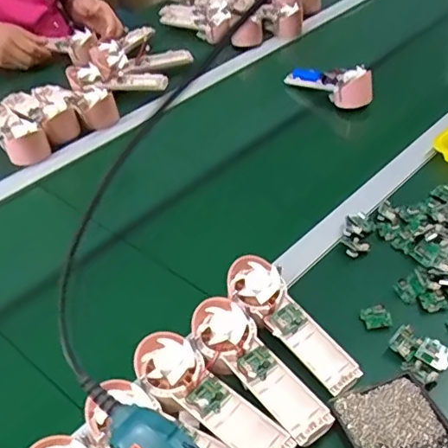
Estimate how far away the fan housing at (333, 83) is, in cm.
90.8
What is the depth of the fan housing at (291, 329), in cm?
55.7
